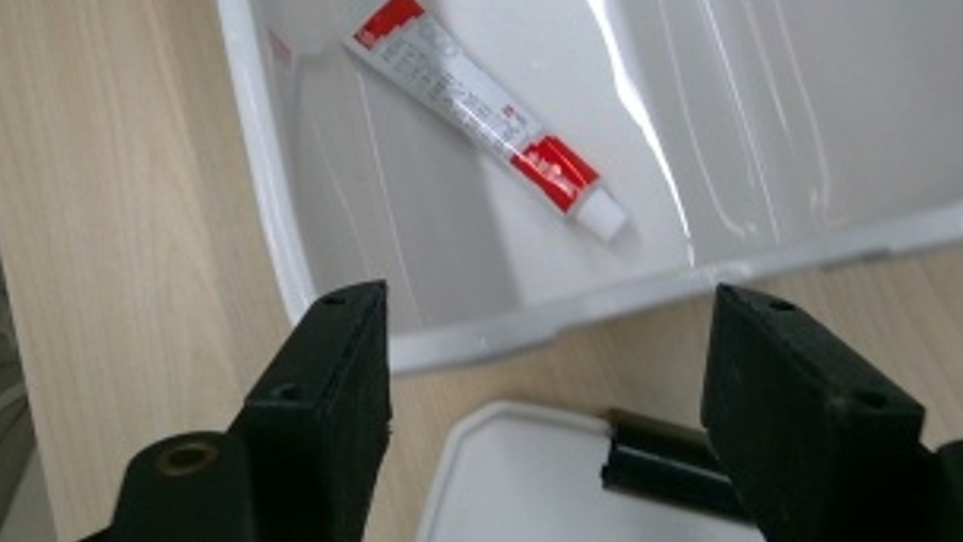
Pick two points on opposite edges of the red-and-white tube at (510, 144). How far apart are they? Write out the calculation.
Real size: about 13.2 cm
Edge pixels: (374, 15), (609, 238)
Apparent size = sqrt((609 - 374)^2 + (238 - 15)^2) = 324 px
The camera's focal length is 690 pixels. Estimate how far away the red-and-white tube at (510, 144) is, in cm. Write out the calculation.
Depth = focal length * real size / apparent size = 690 * 13.2 / 324 = 28.1 cm
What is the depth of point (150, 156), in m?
0.281
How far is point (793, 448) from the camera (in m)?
0.078
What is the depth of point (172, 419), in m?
0.265
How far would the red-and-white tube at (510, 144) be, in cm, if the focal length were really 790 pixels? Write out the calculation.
Depth = focal length * real size / apparent size = 790 * 13.2 / 324 = 32.2 cm
